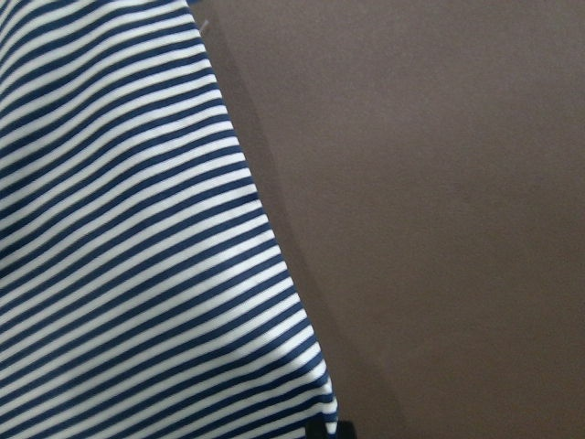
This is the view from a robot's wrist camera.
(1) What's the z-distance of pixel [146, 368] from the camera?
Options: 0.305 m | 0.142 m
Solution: 0.142 m
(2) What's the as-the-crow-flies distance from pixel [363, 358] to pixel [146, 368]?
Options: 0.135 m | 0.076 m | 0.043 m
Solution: 0.076 m
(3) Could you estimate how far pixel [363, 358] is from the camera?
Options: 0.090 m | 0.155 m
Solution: 0.155 m
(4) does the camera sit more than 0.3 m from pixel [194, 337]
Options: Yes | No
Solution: No
